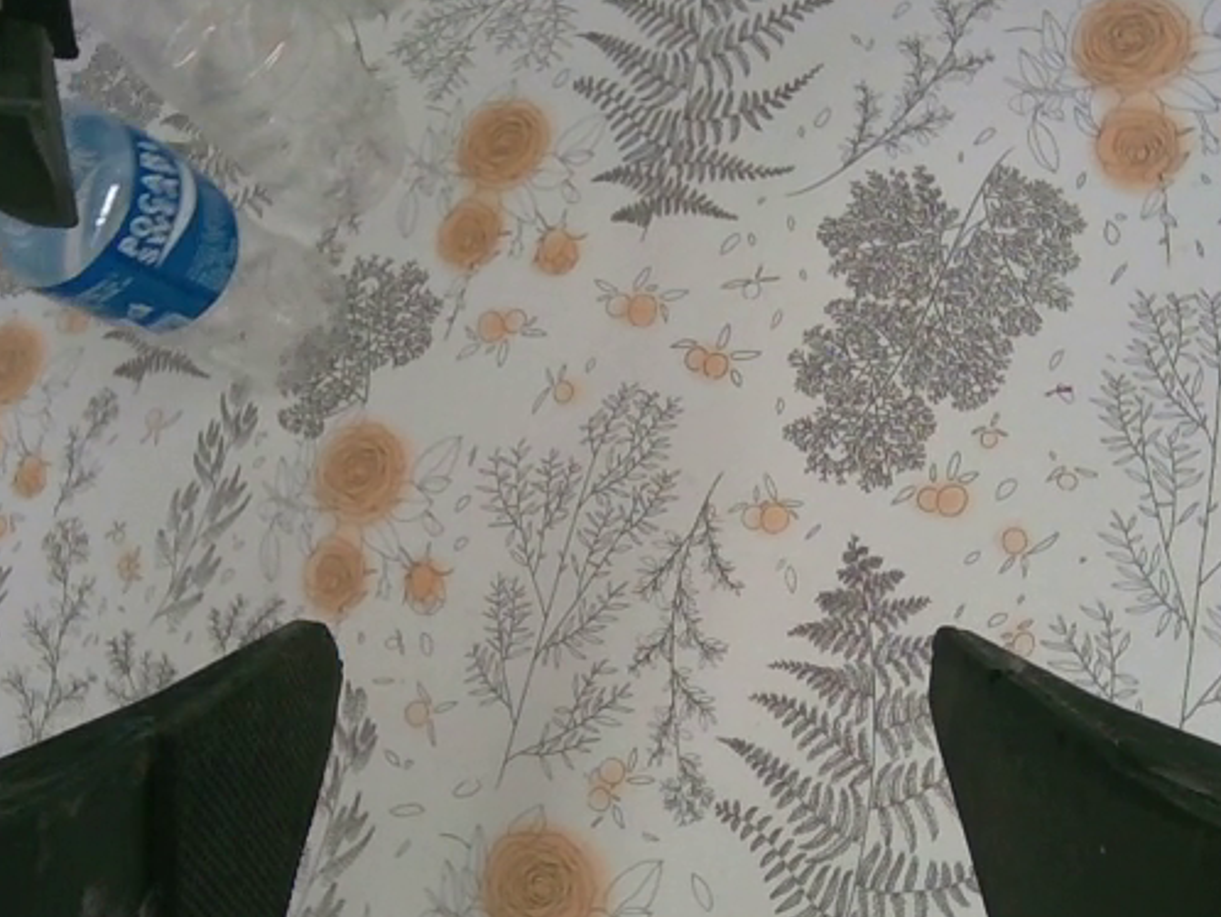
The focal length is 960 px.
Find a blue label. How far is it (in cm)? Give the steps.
Location: (170, 258)
Edge pixels: (119, 317), (193, 173)
Size in the image = √((193 - 119)² + (317 - 173)²) = 162 px
Actual size ≈ 5.2 cm
Distance from the camera = focal length × actual size / size in the image = 960 × 5.2 / 162 = 30.8 cm
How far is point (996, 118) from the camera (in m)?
0.346
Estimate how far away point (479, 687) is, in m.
0.354
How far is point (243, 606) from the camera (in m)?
0.384
